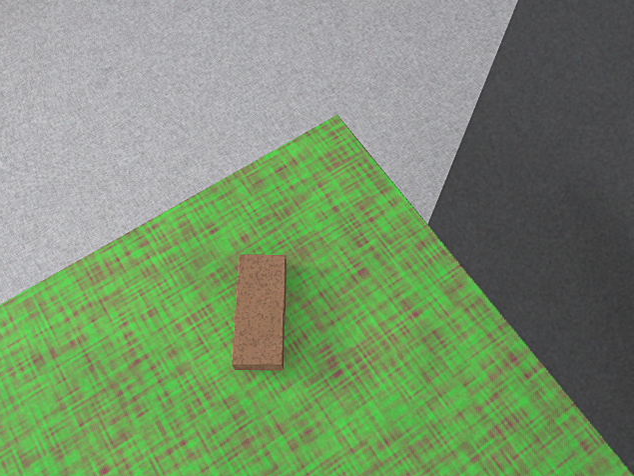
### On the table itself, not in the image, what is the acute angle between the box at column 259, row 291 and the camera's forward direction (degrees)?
1

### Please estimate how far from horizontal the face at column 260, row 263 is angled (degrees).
0

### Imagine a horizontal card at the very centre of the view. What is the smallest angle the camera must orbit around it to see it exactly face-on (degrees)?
24

